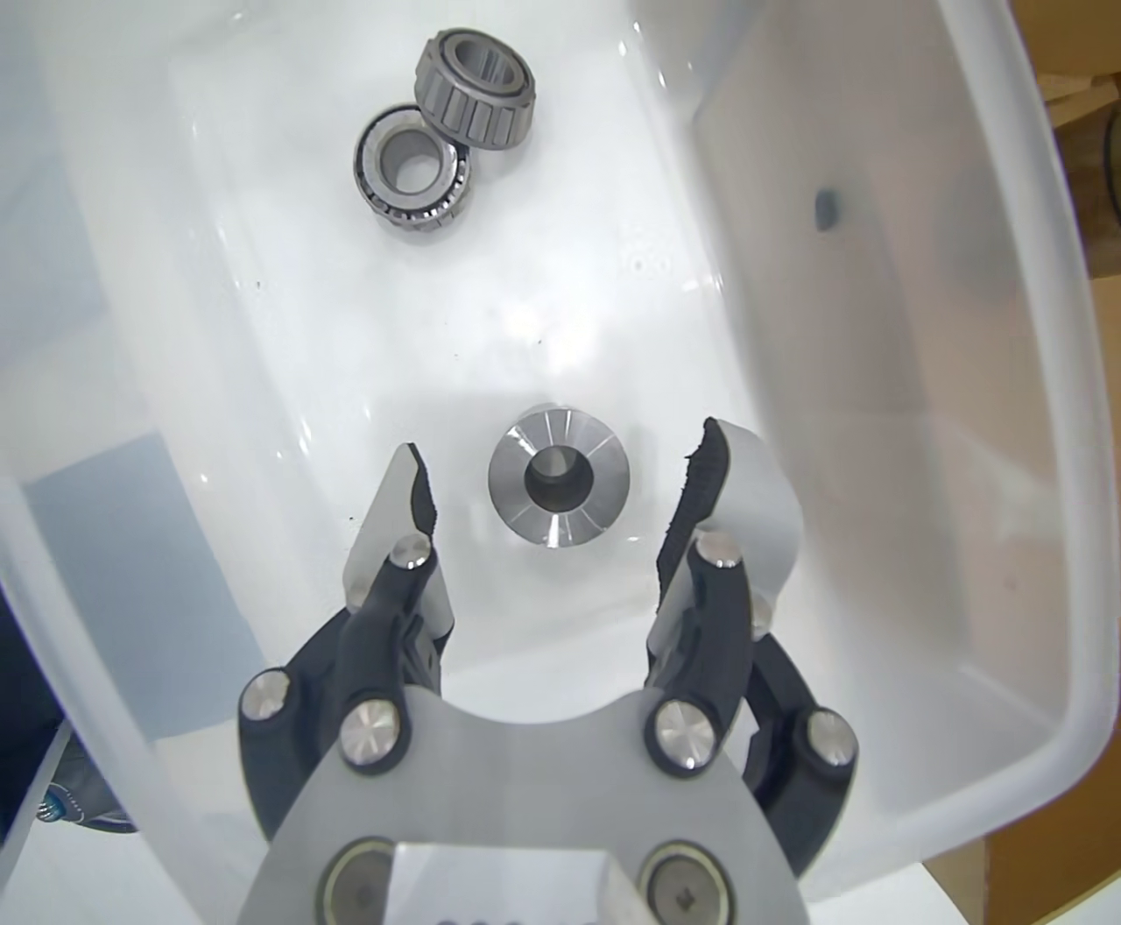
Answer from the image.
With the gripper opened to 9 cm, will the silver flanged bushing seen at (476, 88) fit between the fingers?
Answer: Yes.
